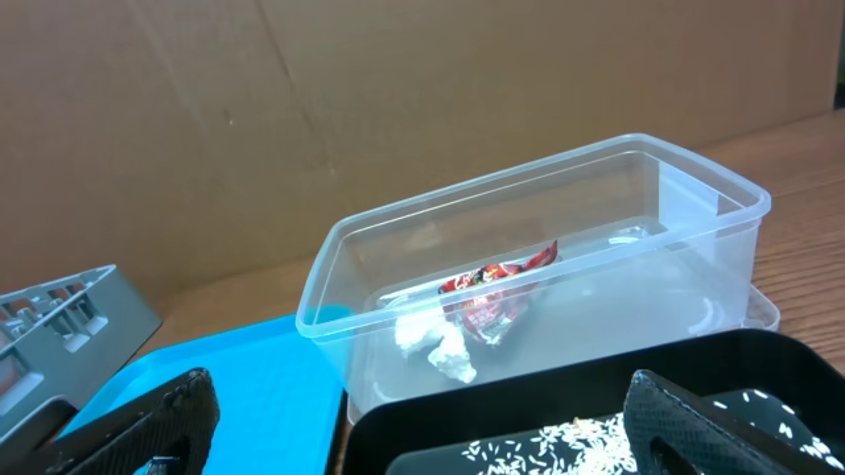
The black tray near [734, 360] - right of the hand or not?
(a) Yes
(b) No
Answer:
a
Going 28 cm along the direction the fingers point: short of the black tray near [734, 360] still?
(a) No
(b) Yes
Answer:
a
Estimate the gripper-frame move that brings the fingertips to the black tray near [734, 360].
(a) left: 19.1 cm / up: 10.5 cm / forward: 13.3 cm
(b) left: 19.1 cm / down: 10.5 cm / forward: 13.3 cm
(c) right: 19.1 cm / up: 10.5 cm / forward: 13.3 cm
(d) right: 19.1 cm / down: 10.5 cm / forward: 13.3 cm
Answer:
d
